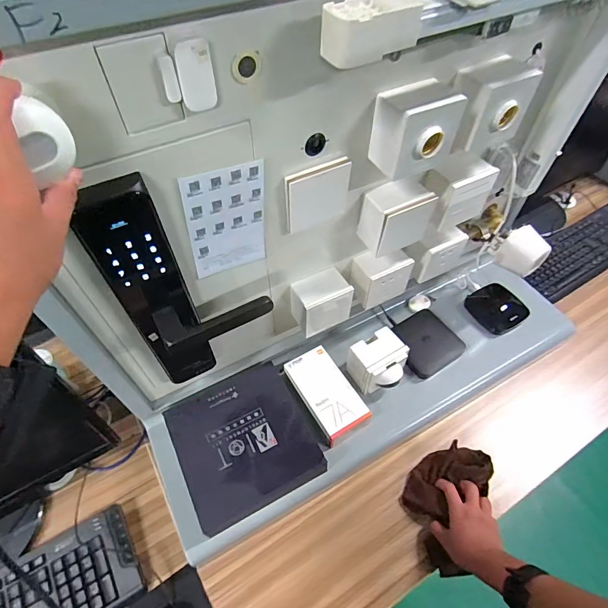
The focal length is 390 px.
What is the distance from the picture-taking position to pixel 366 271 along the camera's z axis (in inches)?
25.90

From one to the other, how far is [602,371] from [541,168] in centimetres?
50.7

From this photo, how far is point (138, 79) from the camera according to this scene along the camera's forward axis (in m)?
0.322

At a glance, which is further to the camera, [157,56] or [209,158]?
[209,158]

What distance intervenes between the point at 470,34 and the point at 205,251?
37.8cm

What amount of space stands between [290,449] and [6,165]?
0.512 m

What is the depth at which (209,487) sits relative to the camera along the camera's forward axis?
0.583m

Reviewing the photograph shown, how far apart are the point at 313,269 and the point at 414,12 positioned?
377 millimetres

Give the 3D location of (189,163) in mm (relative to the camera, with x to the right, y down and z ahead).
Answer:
(-115, -141, 396)

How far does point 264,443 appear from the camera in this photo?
2.036 feet

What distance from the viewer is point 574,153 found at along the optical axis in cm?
123.9

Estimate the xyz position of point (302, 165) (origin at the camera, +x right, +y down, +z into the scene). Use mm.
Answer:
(-2, -165, 467)

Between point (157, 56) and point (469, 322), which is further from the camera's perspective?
point (469, 322)

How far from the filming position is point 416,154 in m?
0.466

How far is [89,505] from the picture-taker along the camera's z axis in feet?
2.071

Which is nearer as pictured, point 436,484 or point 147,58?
point 147,58

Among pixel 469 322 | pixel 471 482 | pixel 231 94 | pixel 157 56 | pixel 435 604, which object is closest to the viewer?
pixel 157 56

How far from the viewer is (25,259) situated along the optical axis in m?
0.249

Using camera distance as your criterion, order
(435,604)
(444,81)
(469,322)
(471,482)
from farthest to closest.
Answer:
(435,604) > (469,322) > (471,482) > (444,81)

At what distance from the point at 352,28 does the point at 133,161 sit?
22.1cm

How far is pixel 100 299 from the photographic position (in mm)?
462

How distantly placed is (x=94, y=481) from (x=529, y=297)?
2.979ft

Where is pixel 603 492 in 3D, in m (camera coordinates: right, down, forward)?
(1.013, 0.639, 1.331)
